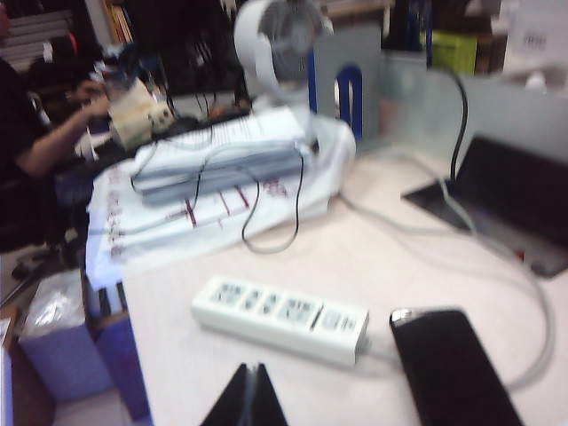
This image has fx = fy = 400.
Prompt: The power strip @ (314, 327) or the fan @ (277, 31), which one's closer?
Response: The power strip.

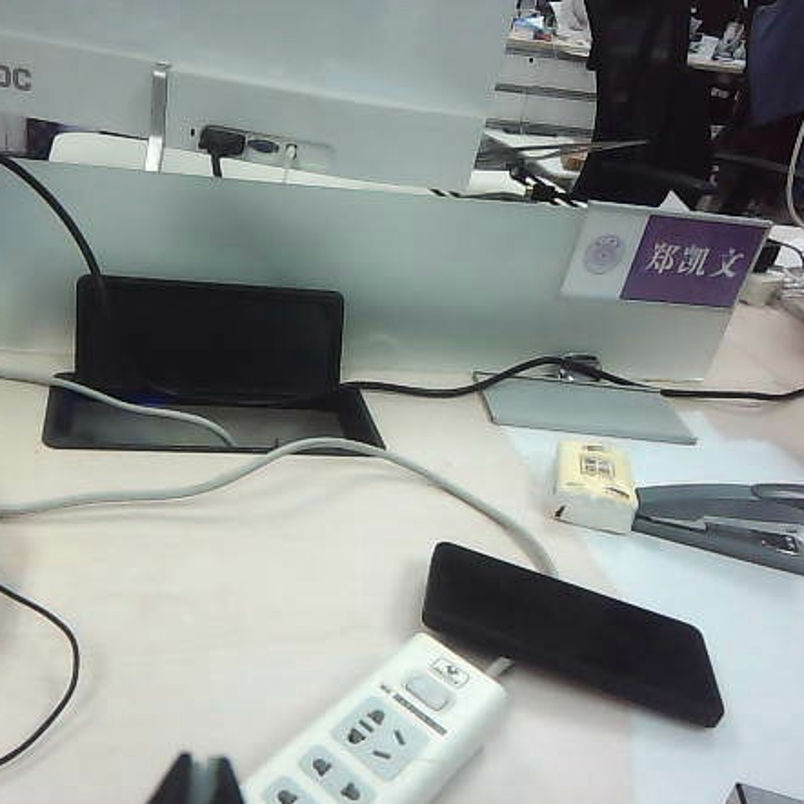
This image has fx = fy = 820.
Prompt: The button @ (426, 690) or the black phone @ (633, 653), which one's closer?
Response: The button.

